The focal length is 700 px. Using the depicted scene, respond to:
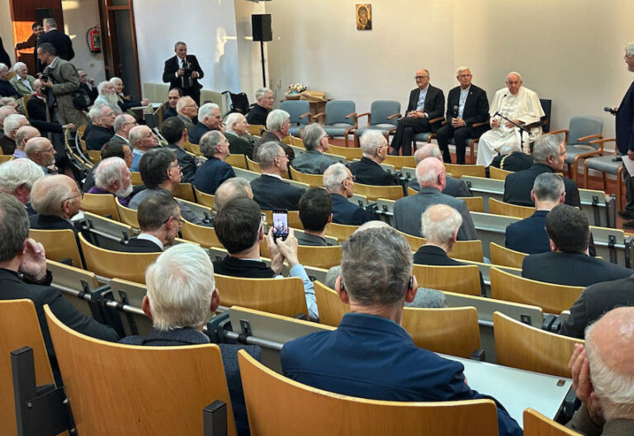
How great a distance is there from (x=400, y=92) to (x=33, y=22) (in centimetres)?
808

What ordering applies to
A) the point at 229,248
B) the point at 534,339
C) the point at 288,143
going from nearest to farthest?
the point at 534,339, the point at 229,248, the point at 288,143

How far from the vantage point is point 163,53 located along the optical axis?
45.3 feet

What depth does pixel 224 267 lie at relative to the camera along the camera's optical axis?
3.38m

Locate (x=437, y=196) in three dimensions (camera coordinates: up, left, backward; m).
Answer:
(0.15, -0.84, -4.86)

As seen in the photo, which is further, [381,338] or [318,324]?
[318,324]

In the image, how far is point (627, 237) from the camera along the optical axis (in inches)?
179

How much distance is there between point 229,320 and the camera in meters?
2.84

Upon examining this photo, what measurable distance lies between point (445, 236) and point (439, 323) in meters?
1.15

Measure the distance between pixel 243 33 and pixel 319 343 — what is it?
11.1 m

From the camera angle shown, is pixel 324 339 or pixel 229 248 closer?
pixel 324 339

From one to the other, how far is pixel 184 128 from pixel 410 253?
505 cm

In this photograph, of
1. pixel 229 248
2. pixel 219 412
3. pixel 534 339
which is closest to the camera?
pixel 219 412

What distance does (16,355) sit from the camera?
2.29 meters

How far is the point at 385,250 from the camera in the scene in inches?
84.0

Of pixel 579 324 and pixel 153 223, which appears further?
pixel 153 223

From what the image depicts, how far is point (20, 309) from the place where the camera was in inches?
97.5

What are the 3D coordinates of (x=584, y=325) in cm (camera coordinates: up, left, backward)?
(-43, -107, -282)

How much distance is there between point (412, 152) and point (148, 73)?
20.8 ft

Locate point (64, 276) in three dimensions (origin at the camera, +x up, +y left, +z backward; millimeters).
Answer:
(-289, 1251, -3475)

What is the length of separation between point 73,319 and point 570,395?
188 cm

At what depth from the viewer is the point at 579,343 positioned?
2277 mm

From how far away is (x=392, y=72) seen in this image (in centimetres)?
1235
